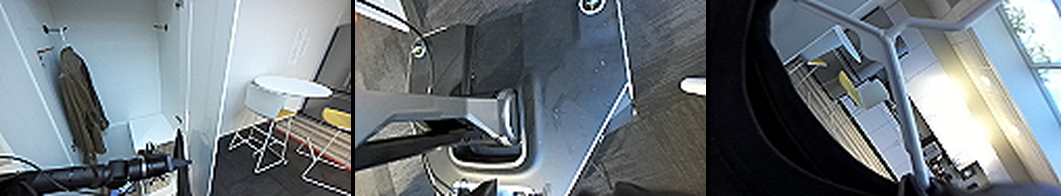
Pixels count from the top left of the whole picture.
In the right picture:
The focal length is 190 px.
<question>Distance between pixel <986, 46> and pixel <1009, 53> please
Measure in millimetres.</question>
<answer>355 mm</answer>
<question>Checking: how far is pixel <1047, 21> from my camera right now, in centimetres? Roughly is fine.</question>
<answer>219 cm</answer>
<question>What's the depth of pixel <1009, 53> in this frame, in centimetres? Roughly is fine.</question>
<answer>268 cm</answer>
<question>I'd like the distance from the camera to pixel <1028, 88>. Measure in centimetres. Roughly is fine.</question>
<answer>273 cm</answer>
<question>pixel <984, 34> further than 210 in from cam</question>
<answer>no</answer>
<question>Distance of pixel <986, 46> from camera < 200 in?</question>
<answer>yes</answer>
